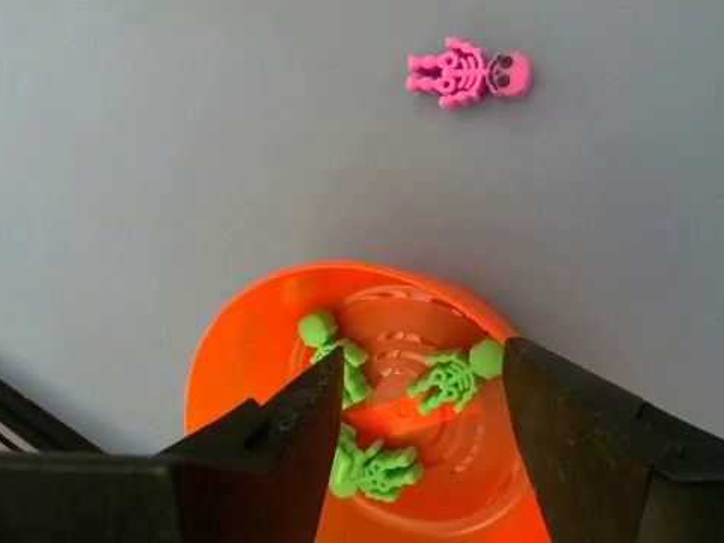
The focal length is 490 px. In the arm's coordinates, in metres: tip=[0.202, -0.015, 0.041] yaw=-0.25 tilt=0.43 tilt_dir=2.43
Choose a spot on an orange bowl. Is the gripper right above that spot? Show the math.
Orange bowl: at (406, 314)
Spot straight below the gripper: (462, 312)
Error right in the picture ≈ -0.019 m
Error up in the picture ≈ -0.002 m
Picture right, in the arm's axes = (cos(yaw), sin(yaw)) = (cos(-0.25), sin(-0.25)) = (0.969, -0.247)
Picture up, in the arm's axes = (-sin(yaw), cos(yaw)) = (0.247, 0.969)
Move = error right * picture right + error up * picture up = -0.019 * (0.969, -0.247) + (-0.002) * (0.247, 0.969) = (-0.019, 0.003) m
New position = tip + move = (0.202, -0.015) + (-0.019, 0.003) = (0.183, -0.012) m
Length of the move = sqrt((-0.019)^2 + 0.003^2) = 0.019 m
Lined up (within 0.02 m)? 0.019 < 0.02, so yes
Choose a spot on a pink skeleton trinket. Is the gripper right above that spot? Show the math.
Pink skeleton trinket: at (453, 73)
Spot straight below the gripper: (462, 312)
Error right in the picture ≈ -0.003 m
Error up in the picture ≈ 0.071 m
Picture right, in the arm's axes = (cos(yaw), sin(yaw)) = (cos(-0.25), sin(-0.25)) = (0.969, -0.247)
Picture up, in the arm's axes = (-sin(yaw), cos(yaw)) = (0.247, 0.969)
Move = error right * picture right + error up * picture up = -0.003 * (0.969, -0.247) + 0.071 * (0.247, 0.969) = (0.015, 0.070) m
New position = tip + move = (0.202, -0.015) + (0.015, 0.070) = (0.217, 0.055) m
Length of the move = sqrt(0.015^2 + 0.070^2) = 0.072 m
Lined up (within 0.02 m)? 0.072 >= 0.02, so no
